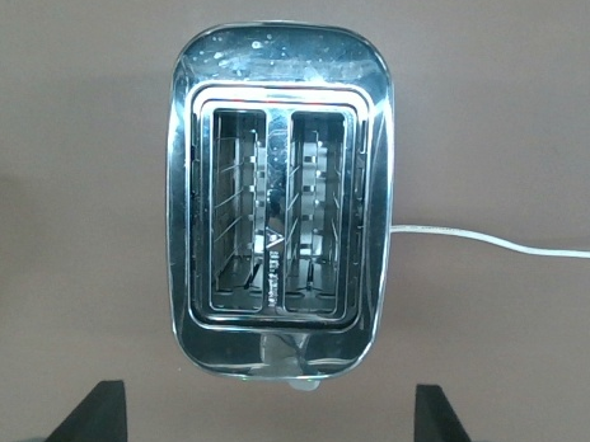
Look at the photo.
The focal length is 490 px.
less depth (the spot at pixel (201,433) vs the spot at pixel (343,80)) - The spot at pixel (343,80)
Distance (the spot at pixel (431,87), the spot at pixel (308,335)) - 290 millimeters
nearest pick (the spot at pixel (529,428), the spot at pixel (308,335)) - The spot at pixel (308,335)
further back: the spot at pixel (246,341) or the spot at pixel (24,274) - The spot at pixel (24,274)
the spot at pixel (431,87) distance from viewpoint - 491 millimeters
